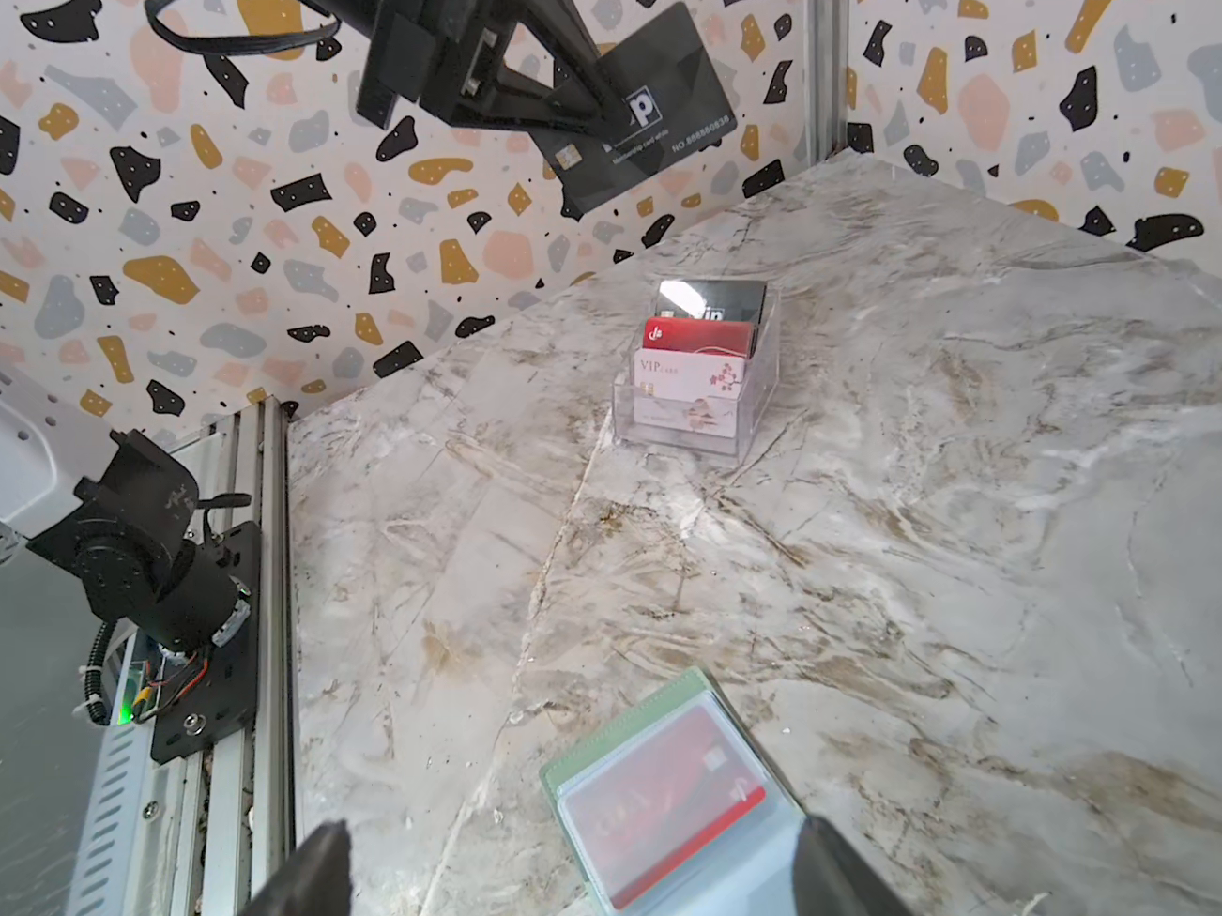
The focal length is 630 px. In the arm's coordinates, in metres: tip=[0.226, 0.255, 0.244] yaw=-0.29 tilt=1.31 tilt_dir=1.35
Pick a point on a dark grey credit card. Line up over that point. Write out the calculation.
Dark grey credit card: at (659, 121)
Spot straight below the gripper: below the picture
Gap right in the picture ≈ 0.047 m
Gap up in the picture ≈ 0.271 m
Picture right, in the arm's axes = (cos(yaw), sin(yaw)) = (cos(-0.29), sin(-0.29)) = (0.958, -0.286)
Picture up, in the arm's axes = (-sin(yaw), cos(yaw)) = (0.286, 0.958)
Move = gap right * picture right + gap up * picture up = 0.047 * (0.958, -0.286) + 0.271 * (0.286, 0.958) = (0.123, 0.246) m
Goal = tip + move = (0.226, 0.255) + (0.123, 0.246) = (0.349, 0.501) m
Distance to move = sqrt(0.123^2 + 0.246^2) = 0.275 m
Lined up already (within 0.02 m)? 0.275 >= 0.02, so no
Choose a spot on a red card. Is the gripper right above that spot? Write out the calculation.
Red card: at (668, 804)
Spot straight below the gripper: below the picture
Gap right in the picture ≈ -0.004 m
Gap up in the picture ≈ 0.093 m
Picture right, in the arm's axes = (cos(yaw), sin(yaw)) = (cos(-0.29), sin(-0.29)) = (0.958, -0.286)
Picture up, in the arm's axes = (-sin(yaw), cos(yaw)) = (0.286, 0.958)
Move = gap right * picture right + gap up * picture up = -0.004 * (0.958, -0.286) + 0.093 * (0.286, 0.958) = (0.023, 0.090) m
Goal = tip + move = (0.226, 0.255) + (0.023, 0.090) = (0.249, 0.345) m
Distance to move = sqrt(0.023^2 + 0.090^2) = 0.093 m
Lined up (within 0.02 m)? 0.093 >= 0.02, so no
